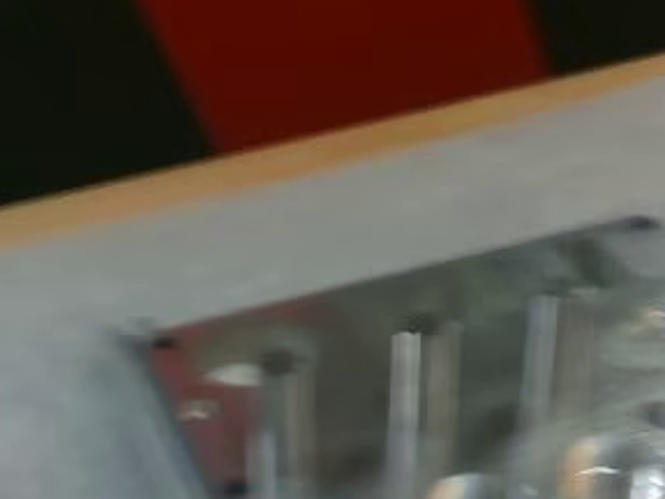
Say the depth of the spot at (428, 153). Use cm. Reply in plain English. 81.7 cm, roughly.
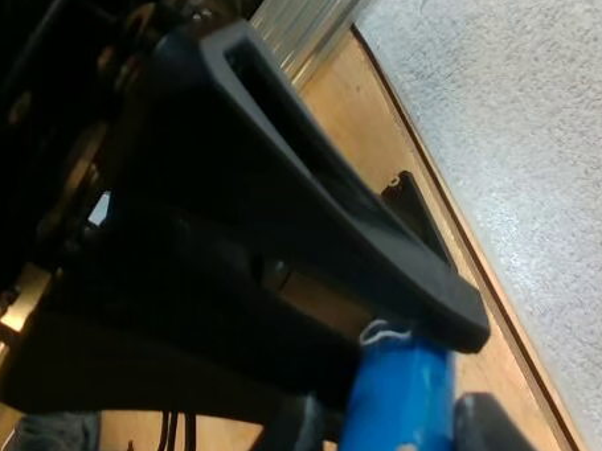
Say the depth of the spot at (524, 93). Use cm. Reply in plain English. 39.9 cm, roughly.
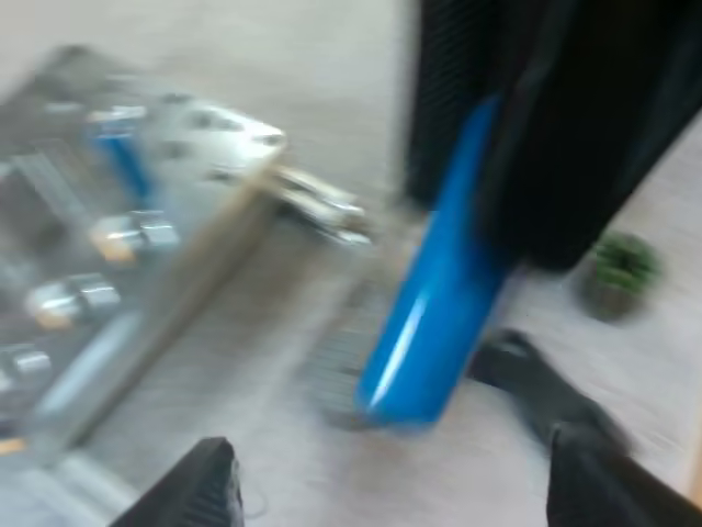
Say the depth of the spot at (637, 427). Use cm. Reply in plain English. 37.2 cm, roughly.
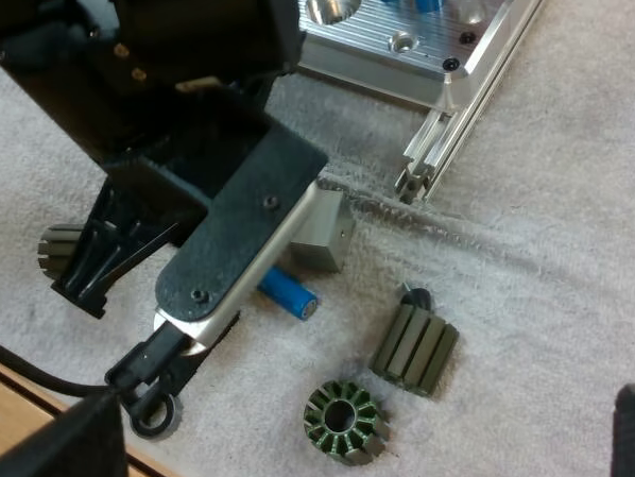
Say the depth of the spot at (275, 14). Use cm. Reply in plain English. 21.1 cm, roughly.
